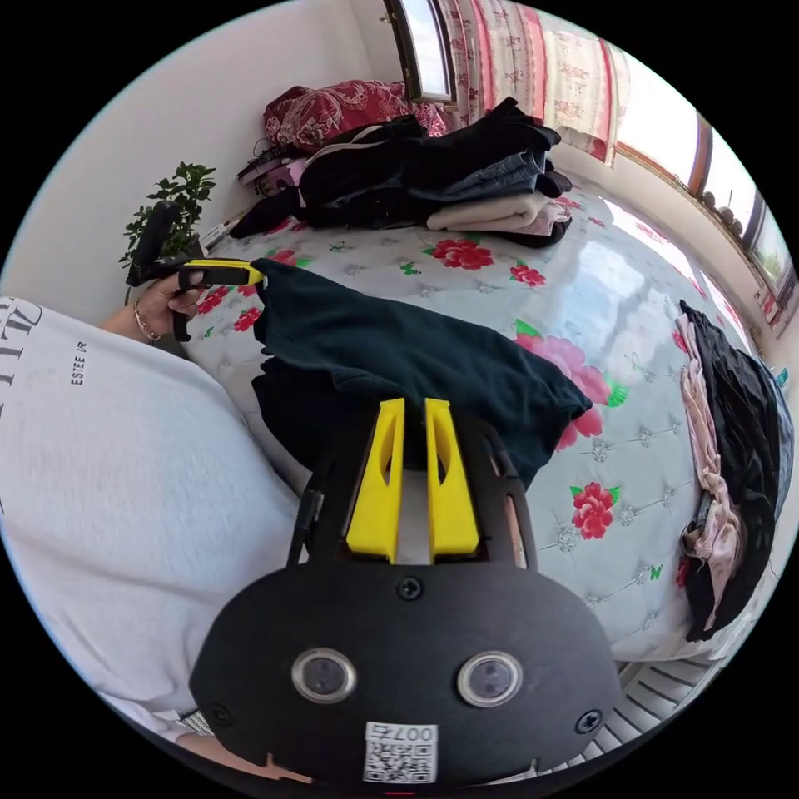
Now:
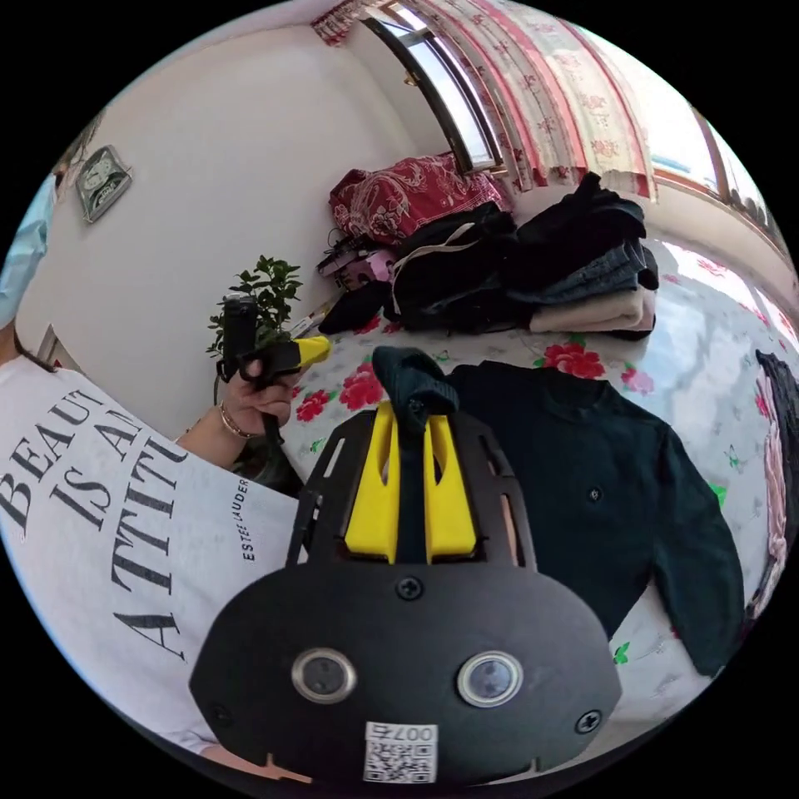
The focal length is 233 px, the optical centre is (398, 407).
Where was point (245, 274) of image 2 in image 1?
[164, 181]
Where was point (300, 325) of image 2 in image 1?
[213, 233]
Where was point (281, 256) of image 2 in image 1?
[201, 162]
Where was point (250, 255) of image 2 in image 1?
[173, 166]
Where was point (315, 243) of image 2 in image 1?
[240, 152]
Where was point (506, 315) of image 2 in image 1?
[407, 214]
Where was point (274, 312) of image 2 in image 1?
[185, 215]
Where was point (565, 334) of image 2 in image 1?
[461, 233]
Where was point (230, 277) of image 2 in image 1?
[150, 190]
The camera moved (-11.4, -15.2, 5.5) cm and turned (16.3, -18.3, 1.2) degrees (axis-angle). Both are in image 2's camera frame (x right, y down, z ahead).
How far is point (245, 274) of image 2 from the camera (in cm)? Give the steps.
In image 1: (164, 181)
Lens distortion: too large to triangulate
Estimated depth ~ 79.3 cm
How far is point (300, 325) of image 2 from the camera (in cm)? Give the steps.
In image 1: (213, 233)
Lens distortion: too large to triangulate
Estimated depth ~ 134.1 cm
